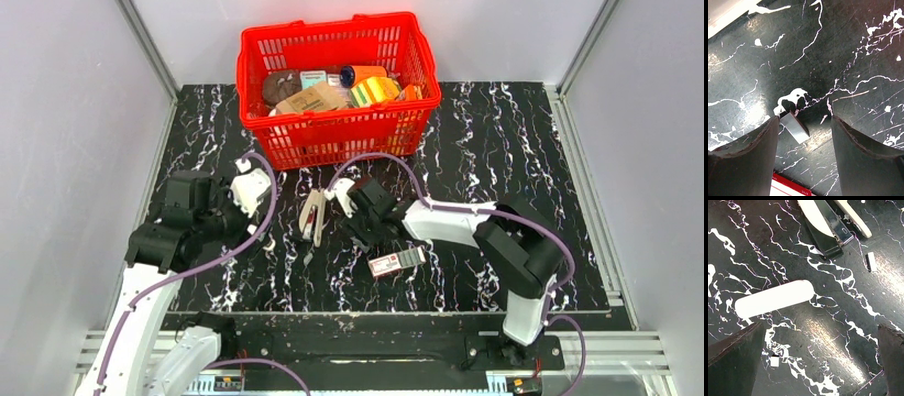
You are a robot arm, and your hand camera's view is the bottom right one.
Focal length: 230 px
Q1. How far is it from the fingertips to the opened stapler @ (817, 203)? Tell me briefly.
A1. Measured from the fingertips, the opened stapler @ (817, 203) is 8.4 in away.

